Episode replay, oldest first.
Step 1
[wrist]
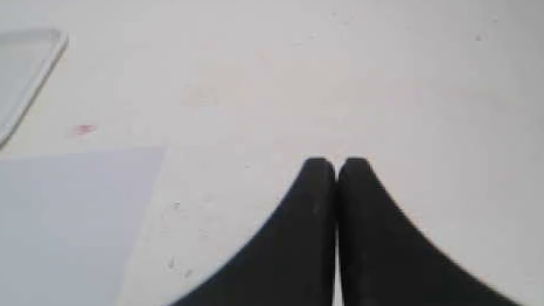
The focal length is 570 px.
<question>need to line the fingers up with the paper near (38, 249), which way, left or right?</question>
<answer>left</answer>
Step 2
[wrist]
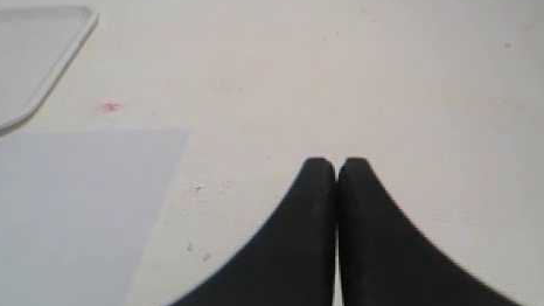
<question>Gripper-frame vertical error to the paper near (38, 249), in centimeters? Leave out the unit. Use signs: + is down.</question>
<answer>13.7</answer>
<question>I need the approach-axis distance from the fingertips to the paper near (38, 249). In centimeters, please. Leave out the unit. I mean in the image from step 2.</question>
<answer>17.7</answer>
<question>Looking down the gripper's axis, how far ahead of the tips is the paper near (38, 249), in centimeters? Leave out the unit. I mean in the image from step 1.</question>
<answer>18.7</answer>
